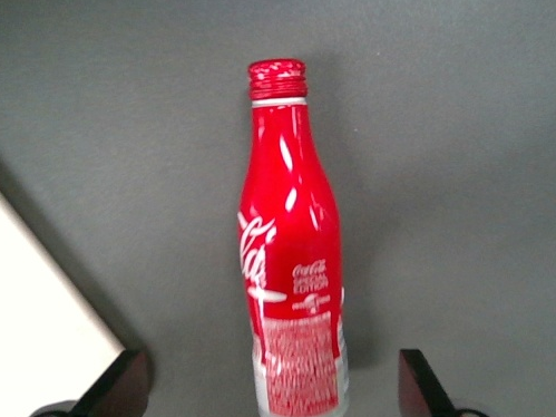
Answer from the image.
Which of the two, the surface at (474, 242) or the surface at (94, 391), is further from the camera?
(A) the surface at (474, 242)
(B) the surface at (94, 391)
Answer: A
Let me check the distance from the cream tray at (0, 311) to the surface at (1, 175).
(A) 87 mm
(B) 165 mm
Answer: A
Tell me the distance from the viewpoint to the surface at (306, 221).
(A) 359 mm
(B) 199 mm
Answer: B
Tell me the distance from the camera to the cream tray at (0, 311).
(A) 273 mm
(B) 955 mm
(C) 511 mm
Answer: A
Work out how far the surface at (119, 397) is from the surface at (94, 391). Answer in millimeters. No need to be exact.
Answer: 9 mm.
